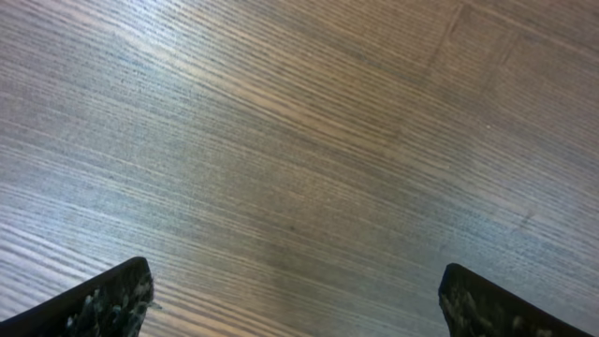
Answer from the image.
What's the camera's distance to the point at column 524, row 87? about 18 cm
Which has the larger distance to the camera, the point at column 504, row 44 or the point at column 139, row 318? the point at column 504, row 44
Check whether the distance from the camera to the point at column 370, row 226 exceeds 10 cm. yep
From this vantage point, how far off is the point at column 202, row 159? about 18 cm
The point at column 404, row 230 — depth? about 19 cm
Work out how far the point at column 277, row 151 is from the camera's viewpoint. about 18 cm
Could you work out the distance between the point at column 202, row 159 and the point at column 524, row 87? about 19 cm
